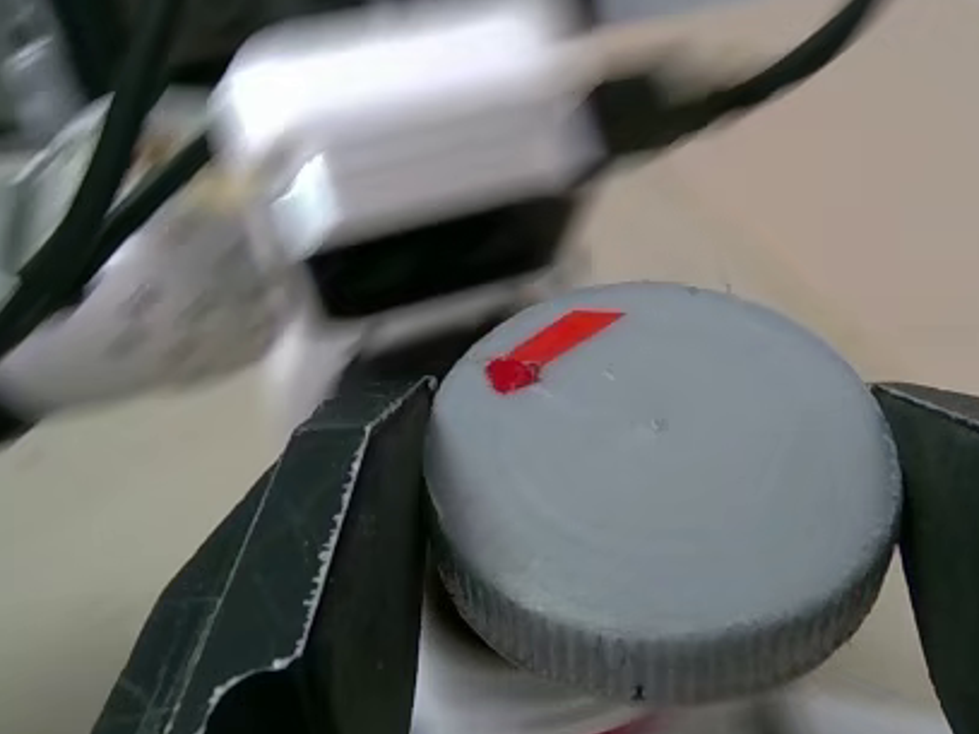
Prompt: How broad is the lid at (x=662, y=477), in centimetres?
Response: roughly 4 cm

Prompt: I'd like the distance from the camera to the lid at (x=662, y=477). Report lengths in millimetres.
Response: I'd say 91 mm.

